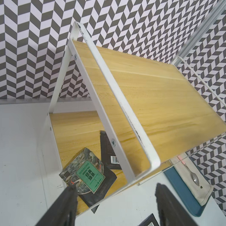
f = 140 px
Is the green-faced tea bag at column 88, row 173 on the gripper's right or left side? left
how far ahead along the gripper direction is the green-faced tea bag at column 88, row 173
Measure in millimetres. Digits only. 122
